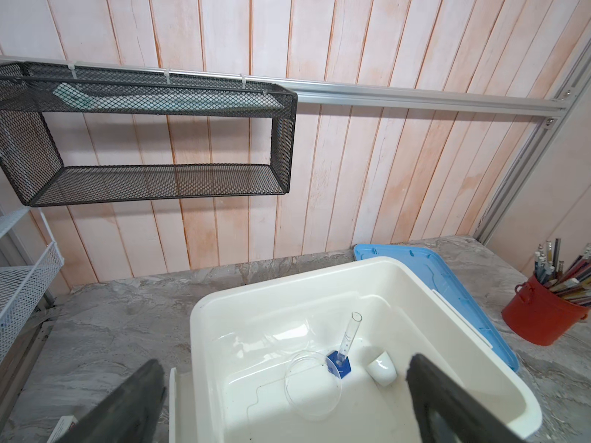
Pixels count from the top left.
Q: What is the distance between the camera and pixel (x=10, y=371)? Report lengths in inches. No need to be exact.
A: 15 in
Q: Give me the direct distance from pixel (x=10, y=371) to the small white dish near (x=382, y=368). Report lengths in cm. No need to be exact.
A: 60 cm
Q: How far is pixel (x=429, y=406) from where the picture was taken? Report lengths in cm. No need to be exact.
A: 8 cm
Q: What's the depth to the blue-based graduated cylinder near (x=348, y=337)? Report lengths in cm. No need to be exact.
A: 38 cm
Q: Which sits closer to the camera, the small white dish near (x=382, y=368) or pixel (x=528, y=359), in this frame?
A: The small white dish near (x=382, y=368)
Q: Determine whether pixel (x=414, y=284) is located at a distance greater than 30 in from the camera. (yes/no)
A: No
